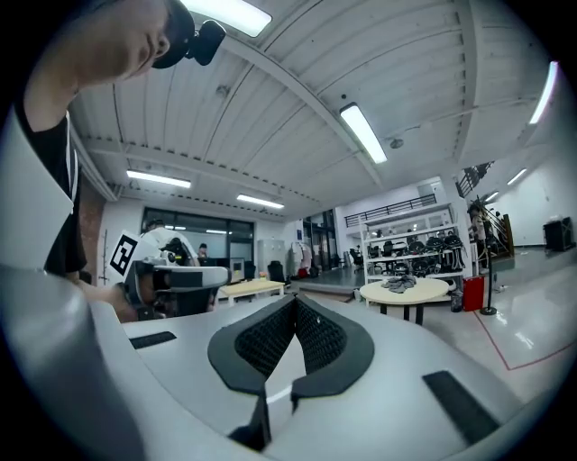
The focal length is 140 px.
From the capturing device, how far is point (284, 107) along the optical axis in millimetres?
1272

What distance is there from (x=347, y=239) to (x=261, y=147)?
7.557 meters

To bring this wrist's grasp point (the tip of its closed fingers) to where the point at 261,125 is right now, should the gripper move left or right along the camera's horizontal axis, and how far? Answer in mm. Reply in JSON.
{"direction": "left", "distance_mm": 421}

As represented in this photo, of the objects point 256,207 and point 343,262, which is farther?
point 343,262

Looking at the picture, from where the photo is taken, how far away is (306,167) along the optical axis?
8.045 feet

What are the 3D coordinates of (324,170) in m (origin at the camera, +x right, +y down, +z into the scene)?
(0.610, -1.197, 2.579)

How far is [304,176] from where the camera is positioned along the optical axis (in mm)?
2790

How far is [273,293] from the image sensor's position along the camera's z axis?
397.4 cm

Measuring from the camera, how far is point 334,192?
3539mm

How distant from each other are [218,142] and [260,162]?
2.538ft

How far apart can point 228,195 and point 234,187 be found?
0.506 metres

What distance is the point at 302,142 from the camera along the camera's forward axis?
6.088 feet

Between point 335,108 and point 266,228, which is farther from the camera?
point 266,228

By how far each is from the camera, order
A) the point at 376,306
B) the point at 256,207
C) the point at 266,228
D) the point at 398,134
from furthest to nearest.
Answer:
1. the point at 266,228
2. the point at 256,207
3. the point at 376,306
4. the point at 398,134

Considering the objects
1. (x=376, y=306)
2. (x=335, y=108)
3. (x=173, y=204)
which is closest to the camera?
(x=335, y=108)

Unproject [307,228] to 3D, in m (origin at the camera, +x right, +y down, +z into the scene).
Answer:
(0.684, -0.082, 6.556)

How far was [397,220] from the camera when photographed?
2.702 m

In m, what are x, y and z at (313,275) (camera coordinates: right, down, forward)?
(0.812, 1.886, 5.484)

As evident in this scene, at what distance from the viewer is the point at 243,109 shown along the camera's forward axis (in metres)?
1.229

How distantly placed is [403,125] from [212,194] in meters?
4.214

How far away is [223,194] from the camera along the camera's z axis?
329.9 cm

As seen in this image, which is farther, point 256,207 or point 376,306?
point 256,207

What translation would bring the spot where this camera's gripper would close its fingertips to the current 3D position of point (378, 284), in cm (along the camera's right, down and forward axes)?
(111.1, 65.7, 144.2)

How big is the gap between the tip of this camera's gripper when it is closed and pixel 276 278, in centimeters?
416.1

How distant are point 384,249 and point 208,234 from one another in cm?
606.9

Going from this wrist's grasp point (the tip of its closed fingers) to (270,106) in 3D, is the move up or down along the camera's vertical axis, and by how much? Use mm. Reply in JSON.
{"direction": "up", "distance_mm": 1480}

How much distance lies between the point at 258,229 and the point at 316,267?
2997 mm
